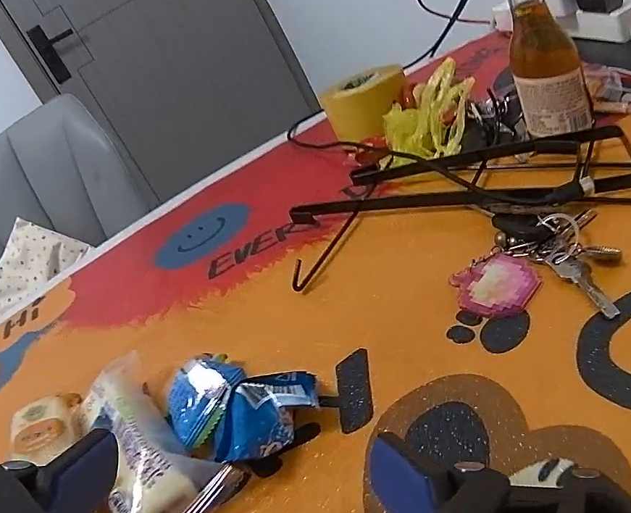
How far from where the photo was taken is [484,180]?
349mm

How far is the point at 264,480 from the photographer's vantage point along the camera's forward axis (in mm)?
227

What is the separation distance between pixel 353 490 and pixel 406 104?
0.33 m

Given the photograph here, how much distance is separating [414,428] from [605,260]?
0.433ft

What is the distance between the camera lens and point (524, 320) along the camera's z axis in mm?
243

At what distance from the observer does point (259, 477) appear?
0.23 meters

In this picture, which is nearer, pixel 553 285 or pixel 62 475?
pixel 62 475

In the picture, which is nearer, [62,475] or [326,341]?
[62,475]

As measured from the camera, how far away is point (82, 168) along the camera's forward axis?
1021 mm

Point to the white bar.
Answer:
[138, 454]

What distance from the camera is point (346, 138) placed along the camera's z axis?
1.558ft

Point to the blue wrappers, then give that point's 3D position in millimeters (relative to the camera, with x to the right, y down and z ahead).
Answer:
(232, 411), at (-35, 67, 228)

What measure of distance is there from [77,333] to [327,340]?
0.25 meters

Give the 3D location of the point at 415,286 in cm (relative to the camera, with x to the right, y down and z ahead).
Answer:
(5.5, 1.6, 29.7)

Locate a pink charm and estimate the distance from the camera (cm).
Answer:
(500, 282), 26.6 cm

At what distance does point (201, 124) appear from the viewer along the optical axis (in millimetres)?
1988

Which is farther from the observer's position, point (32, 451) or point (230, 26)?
point (230, 26)

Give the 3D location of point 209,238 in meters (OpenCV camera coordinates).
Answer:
(-0.091, -0.016, 0.461)

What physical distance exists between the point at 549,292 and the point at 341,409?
4.60 inches

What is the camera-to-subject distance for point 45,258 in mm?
1016
